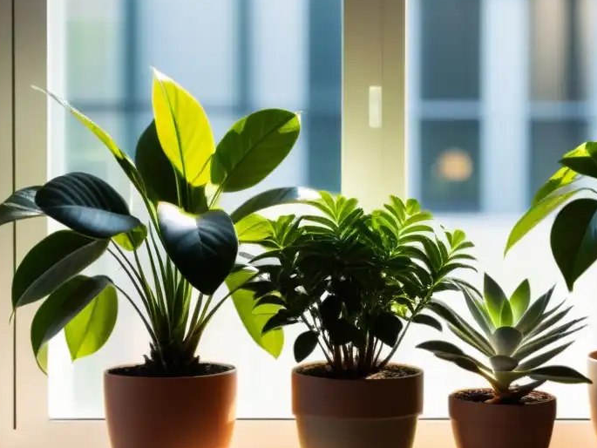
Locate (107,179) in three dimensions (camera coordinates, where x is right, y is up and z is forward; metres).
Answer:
(-0.34, 0.08, 1.71)

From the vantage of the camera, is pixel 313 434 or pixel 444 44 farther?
pixel 444 44

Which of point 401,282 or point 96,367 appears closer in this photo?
point 401,282

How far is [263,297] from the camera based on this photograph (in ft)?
4.85

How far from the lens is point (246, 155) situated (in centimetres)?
147

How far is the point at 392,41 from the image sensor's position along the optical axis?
66.5 inches

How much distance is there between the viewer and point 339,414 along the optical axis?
4.65 feet

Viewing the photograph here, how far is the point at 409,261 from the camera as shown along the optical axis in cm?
143

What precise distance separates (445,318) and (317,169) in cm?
40

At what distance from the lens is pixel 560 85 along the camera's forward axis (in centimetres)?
169

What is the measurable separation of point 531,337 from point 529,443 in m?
0.16

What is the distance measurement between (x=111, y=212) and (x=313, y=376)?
1.30ft

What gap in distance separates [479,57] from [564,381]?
0.62m

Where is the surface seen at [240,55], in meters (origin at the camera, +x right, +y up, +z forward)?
(-0.10, 0.30, 1.72)

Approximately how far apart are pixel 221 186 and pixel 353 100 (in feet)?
1.11

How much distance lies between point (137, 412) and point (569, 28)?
100cm

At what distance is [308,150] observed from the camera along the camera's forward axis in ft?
5.63

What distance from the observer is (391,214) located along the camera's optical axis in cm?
152

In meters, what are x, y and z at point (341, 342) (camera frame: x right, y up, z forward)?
(0.06, -0.18, 1.42)

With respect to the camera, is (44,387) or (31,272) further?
(44,387)

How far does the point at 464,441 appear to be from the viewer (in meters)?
1.46
